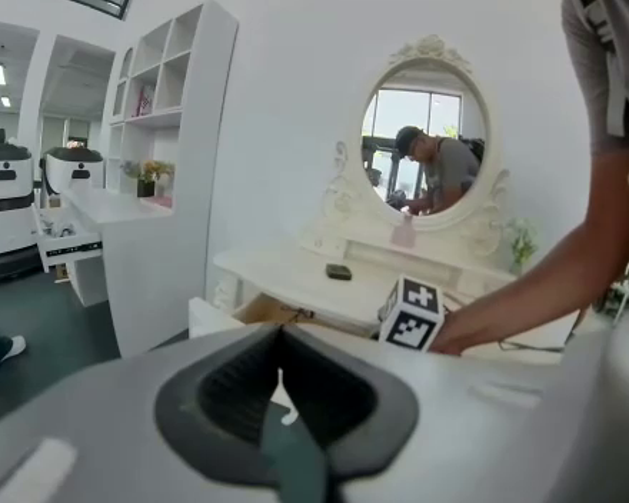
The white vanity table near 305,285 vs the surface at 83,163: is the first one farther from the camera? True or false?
False.
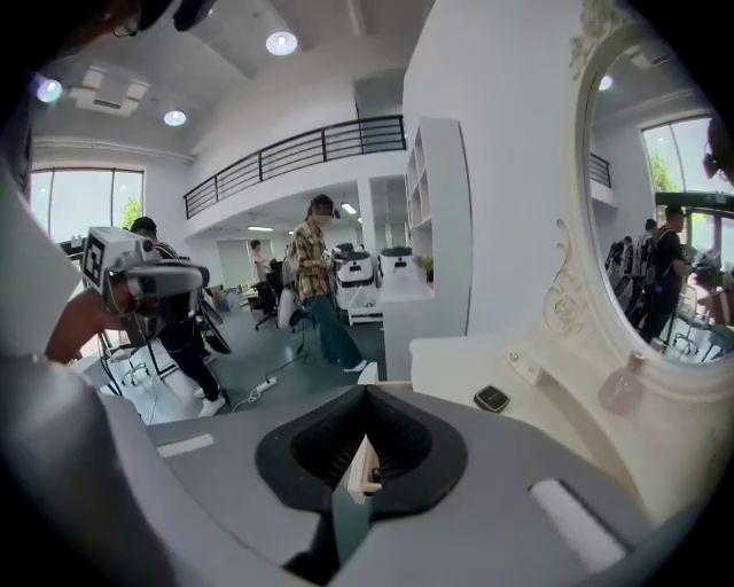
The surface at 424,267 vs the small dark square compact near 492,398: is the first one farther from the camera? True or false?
True.
